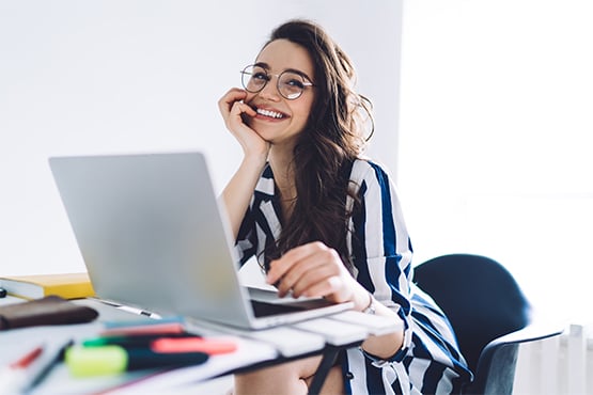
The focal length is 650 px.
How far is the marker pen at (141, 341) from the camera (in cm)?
57.6
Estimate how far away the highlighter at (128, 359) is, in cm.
52.9
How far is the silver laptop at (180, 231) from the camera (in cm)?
72.9
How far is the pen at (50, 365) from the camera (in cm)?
53.6
